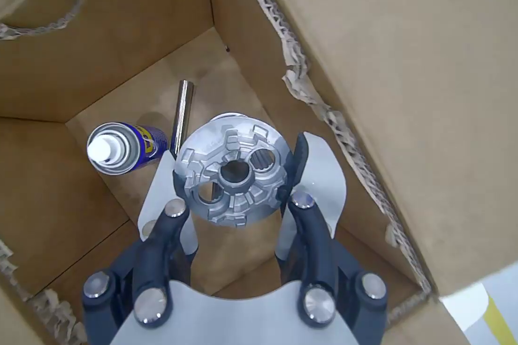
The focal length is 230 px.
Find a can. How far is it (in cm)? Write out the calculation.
Pixel: (118, 148)
Endpoints: (127, 123), (127, 172)
Size in pixels = 172 - 123 = 49 px
True size ≈ 4.0 cm
Distance from the camera = focal length · true size / size in pixels = 230 · 4.0 / 49 = 18.8 cm
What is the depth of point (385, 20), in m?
0.12
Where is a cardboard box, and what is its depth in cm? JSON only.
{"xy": [412, 7], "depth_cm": 11.6}
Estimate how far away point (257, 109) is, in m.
0.29
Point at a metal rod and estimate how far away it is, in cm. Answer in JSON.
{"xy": [186, 88], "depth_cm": 26.8}
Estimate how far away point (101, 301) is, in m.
0.07
